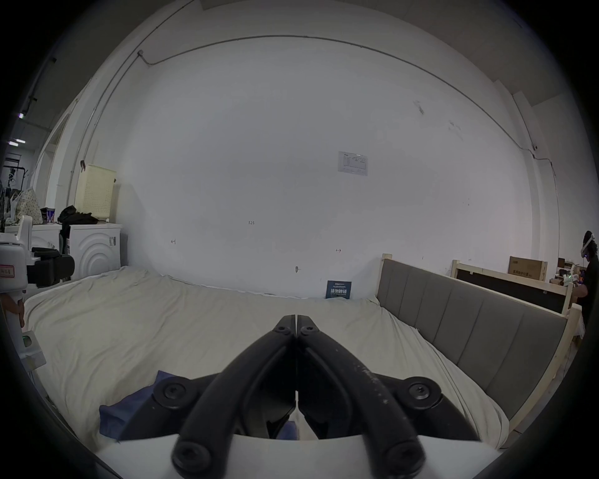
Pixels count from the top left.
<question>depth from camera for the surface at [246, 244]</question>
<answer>~1178 millimeters</answer>
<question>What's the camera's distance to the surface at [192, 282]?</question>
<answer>~1172 millimeters</answer>
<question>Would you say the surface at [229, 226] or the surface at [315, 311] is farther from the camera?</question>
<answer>the surface at [229, 226]</answer>
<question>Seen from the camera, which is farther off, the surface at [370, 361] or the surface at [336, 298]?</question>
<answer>the surface at [336, 298]</answer>
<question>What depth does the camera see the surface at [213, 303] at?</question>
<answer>~837 millimeters</answer>
